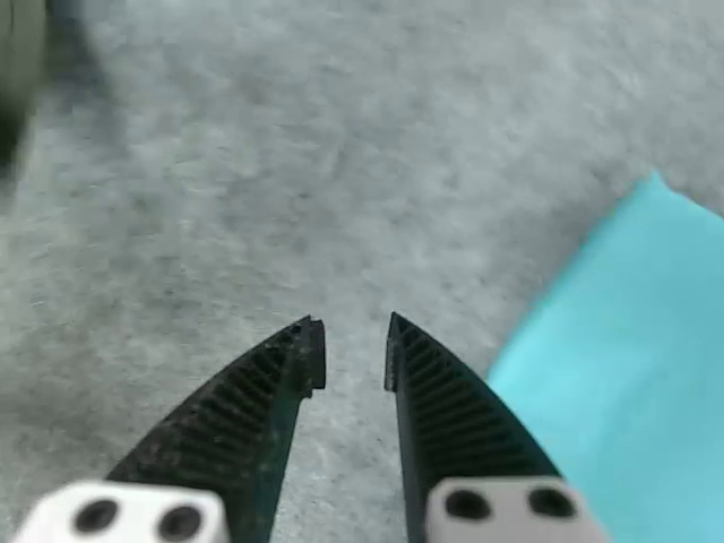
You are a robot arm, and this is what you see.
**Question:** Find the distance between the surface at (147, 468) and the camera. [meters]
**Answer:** 0.083

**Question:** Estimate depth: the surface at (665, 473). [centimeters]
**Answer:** 22.1

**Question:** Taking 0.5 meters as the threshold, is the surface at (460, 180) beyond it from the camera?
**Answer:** no

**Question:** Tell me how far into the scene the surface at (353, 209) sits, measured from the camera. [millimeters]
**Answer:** 232

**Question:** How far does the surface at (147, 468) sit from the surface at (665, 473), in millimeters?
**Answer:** 224

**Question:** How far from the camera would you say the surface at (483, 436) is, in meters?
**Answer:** 0.093

